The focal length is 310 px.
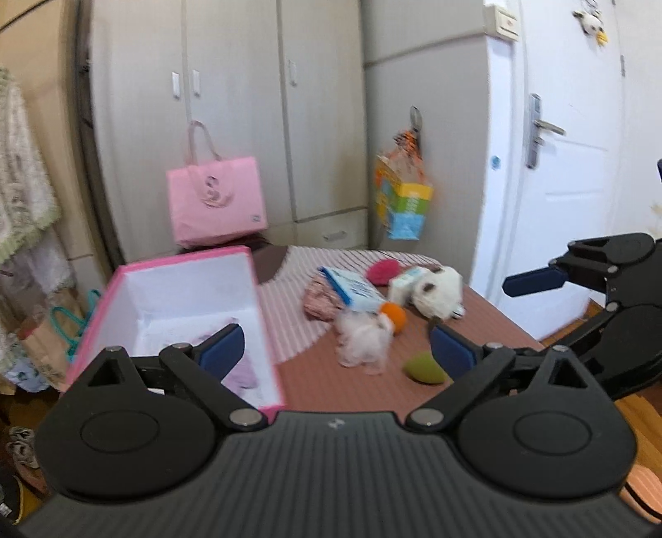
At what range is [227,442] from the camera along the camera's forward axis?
51 millimetres

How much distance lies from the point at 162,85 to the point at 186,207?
1.460 feet

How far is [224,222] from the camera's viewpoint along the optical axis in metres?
0.968

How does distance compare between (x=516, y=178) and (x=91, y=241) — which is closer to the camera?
(x=516, y=178)

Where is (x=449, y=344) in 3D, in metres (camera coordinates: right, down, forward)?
(0.048, 0.037, 0.120)

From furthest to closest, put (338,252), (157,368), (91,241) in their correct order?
(91,241) → (338,252) → (157,368)

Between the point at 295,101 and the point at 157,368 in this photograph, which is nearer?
the point at 157,368

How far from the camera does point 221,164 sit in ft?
3.168

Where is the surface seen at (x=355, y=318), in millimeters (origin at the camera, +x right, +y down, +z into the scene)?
(28, 83, 405)

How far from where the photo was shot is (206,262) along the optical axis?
42.5cm

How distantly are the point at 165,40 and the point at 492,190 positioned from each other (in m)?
1.148

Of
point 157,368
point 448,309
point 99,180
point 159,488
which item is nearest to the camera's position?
point 159,488

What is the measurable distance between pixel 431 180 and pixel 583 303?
45.84 inches

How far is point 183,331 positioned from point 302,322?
18.5 centimetres

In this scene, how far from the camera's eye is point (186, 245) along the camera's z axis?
0.945 meters

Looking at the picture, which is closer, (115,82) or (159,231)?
(115,82)

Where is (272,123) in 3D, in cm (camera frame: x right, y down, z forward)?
(-23.1, -48.7, 105.3)

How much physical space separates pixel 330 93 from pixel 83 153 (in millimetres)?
912

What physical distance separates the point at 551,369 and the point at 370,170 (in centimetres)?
130.8

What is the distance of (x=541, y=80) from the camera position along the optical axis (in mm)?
643

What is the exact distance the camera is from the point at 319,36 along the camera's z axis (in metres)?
0.980

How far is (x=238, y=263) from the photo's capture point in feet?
1.447

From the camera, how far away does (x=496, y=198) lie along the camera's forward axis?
0.761m
